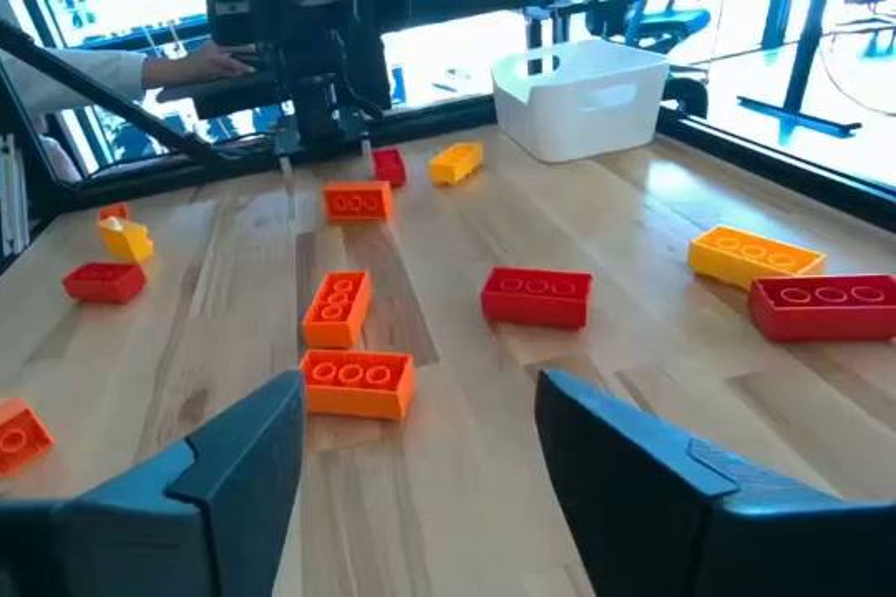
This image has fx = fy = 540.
Which side of the image would the orange block located at (x=359, y=382) move toward on its way to the red block located at (x=817, y=307), the left or the right? Answer in JSON.
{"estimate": "right"}
The orange brick located at (x=9, y=436) stays put; if you carried the orange block located at (x=359, y=382) there, would you move it right or left across the image? Answer in JSON.
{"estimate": "left"}
After a forward step of 0.09 m, would the gripper's fingertips sit beyond the orange block located at (x=359, y=382)? Answer in JSON.
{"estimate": false}
Would advancing the gripper 0.1 m along its pointing direction leave the fingertips short of the point level with the red block located at (x=817, y=307)? Answer in JSON.
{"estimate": true}
